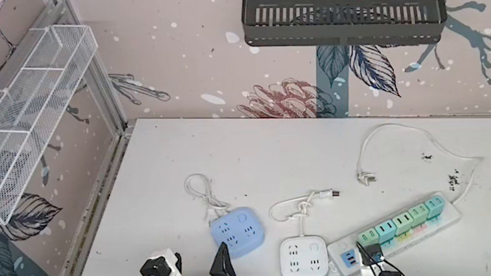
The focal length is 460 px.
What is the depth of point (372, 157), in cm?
114.9
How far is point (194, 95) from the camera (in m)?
1.227
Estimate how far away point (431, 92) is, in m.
1.222
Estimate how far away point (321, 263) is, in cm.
93.8
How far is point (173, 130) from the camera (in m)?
1.228
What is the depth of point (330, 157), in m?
1.150
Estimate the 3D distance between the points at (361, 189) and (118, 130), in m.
0.699
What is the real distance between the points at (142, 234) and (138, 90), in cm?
40.4
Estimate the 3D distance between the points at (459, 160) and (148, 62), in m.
0.812
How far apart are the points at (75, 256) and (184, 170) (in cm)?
31.0
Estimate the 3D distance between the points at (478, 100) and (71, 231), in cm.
107.4
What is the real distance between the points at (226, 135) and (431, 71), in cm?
55.8
